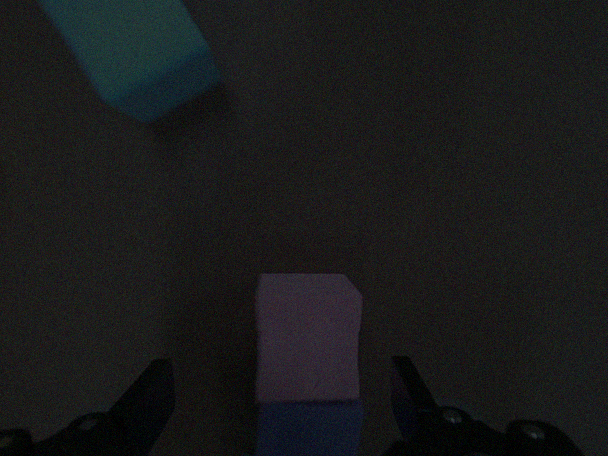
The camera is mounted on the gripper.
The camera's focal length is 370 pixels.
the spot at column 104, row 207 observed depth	24.7 cm.
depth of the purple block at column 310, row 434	21.1 cm.
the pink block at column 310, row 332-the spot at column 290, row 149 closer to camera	The pink block at column 310, row 332.
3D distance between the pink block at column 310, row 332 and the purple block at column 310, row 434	6.0 cm.
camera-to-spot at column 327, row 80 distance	25.0 cm.
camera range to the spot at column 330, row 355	20.9 cm.
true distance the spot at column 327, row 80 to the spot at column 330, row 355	17.9 cm.
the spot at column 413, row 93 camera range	25.6 cm.
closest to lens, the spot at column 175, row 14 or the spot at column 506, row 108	The spot at column 175, row 14.
